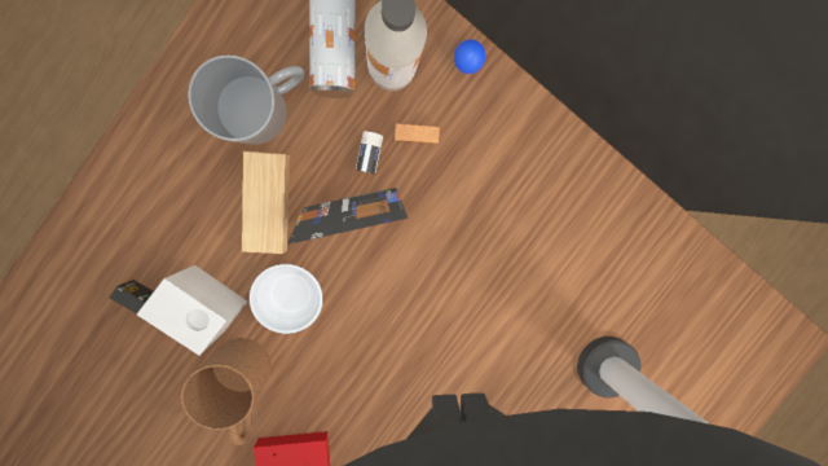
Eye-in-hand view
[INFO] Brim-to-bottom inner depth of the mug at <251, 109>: 6.4 cm
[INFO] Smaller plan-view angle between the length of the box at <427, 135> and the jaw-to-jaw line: 6°
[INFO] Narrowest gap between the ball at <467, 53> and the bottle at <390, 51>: 4.7 cm
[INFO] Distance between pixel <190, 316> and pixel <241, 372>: 8.8 cm
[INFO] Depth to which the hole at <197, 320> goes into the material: 0.8 cm
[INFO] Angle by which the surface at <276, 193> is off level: 1°
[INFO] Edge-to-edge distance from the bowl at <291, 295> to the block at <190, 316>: 1.4 cm
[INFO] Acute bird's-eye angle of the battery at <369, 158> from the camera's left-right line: 77°
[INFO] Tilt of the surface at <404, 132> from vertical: 89°
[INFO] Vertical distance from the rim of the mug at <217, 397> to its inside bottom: 7.9 cm
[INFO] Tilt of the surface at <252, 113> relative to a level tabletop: 0°
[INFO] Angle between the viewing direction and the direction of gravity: 9°
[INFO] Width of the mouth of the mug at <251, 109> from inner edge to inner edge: 8.5 cm
